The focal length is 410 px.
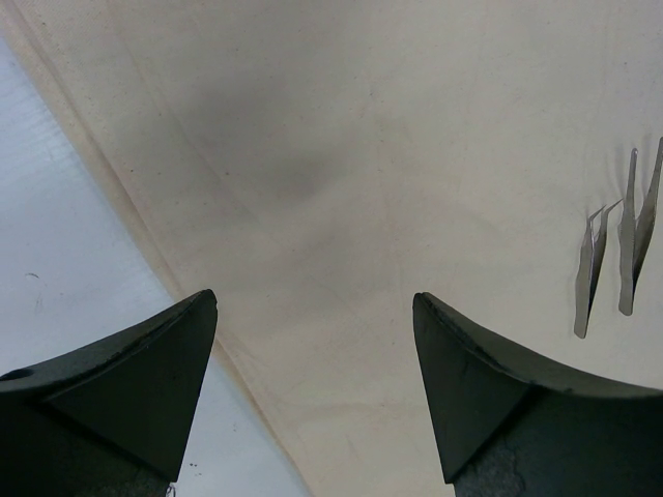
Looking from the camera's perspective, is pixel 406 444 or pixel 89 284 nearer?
pixel 89 284

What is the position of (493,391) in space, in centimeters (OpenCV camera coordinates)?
(3.1, 2.6, 7.7)

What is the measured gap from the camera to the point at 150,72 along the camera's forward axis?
0.17 meters

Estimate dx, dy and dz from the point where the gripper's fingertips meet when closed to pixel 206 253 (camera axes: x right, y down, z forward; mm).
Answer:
(-59, -17, 65)

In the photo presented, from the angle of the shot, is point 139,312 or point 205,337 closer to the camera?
point 205,337

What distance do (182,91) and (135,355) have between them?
0.13 m

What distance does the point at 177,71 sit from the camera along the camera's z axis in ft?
0.58

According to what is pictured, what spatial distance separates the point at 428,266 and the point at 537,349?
13.0 centimetres

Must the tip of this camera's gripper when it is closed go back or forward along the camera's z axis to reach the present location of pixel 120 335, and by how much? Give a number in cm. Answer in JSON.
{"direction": "back", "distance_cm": 5.1}

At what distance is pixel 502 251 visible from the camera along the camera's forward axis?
0.856ft

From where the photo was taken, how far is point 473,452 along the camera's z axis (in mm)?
87

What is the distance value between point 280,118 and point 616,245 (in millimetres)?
250

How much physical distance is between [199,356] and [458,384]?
0.260 feet

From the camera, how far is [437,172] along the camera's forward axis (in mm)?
227

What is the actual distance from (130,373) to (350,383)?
20.8 cm

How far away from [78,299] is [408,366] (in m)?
0.21

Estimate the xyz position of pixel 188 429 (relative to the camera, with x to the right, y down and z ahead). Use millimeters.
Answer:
(-42, 53, 121)

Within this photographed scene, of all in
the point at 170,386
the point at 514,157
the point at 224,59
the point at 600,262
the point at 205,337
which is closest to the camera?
the point at 170,386

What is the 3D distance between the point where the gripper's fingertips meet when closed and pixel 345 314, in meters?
0.10

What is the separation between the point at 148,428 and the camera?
9.4 centimetres

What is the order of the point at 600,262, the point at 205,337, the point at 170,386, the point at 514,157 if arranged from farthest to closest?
the point at 600,262 > the point at 514,157 > the point at 205,337 > the point at 170,386

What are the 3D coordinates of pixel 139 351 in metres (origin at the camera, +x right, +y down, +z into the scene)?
(-0.042, 0.022, 0.090)

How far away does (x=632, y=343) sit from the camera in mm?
334

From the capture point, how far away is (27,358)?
0.22 meters

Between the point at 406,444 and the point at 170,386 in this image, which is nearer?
the point at 170,386

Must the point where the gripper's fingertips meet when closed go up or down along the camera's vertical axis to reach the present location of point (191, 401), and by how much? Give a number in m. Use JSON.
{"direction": "down", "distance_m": 0.028}

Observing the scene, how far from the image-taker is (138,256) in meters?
0.21
